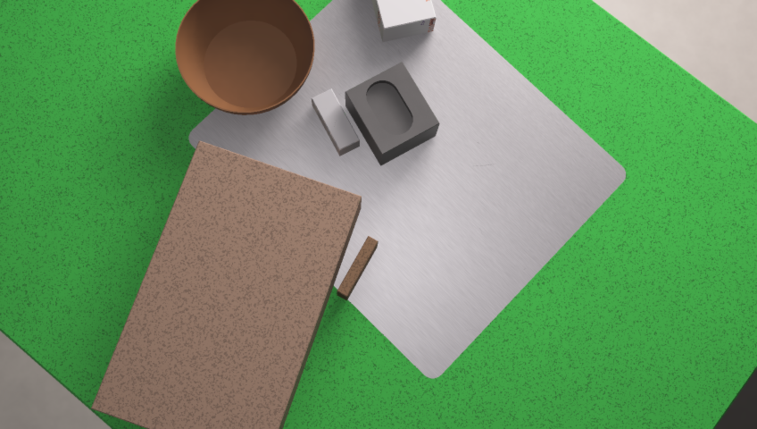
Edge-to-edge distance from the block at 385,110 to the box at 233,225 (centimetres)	4
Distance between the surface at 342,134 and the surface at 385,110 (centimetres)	4
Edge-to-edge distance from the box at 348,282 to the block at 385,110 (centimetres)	7
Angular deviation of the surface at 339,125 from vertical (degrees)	90
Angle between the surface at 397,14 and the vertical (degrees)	90
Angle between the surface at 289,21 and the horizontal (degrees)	61
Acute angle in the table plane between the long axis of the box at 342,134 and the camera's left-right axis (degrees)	62
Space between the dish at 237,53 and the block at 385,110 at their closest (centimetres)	4
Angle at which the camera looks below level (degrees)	78
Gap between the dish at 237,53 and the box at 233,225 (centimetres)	3
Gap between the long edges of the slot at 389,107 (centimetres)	3
